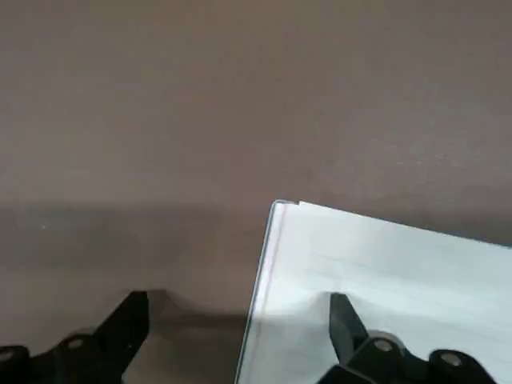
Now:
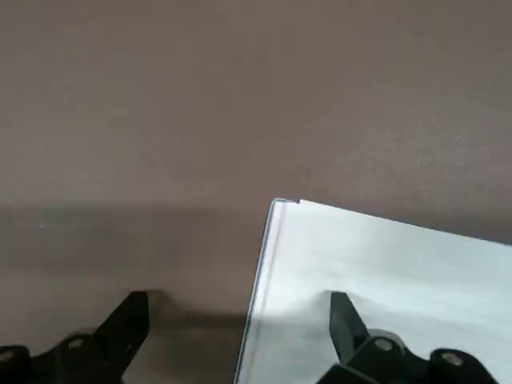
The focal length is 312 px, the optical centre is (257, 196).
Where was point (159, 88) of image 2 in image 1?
[160, 89]
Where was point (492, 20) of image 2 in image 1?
[493, 21]
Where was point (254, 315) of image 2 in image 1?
[255, 316]
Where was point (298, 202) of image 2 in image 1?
[297, 203]
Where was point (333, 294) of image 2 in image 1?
[332, 295]
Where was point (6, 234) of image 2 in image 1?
[6, 234]
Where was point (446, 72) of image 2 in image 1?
[447, 74]
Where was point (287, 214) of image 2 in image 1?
[287, 216]
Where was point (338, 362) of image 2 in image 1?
[337, 362]
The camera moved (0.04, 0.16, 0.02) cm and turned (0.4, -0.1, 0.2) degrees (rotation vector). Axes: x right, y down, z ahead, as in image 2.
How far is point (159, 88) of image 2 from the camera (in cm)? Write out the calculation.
In image 1: (160, 89)
Lens distortion: small
With the camera's turn undone = (160, 89) rotated by (-0.4, 0.1, -0.2) degrees = (160, 92)
Shift in y = 92 − 88 = 4 px, too small to triangulate
Estimated depth ≈ 15.1 cm
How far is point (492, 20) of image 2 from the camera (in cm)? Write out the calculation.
In image 1: (493, 21)
Lens distortion: small
With the camera's turn undone = (493, 21) rotated by (-0.4, 0.1, -0.2) degrees = (492, 23)
Shift in y = 23 − 20 = 3 px, too small to triangulate
Estimated depth ≈ 14.8 cm
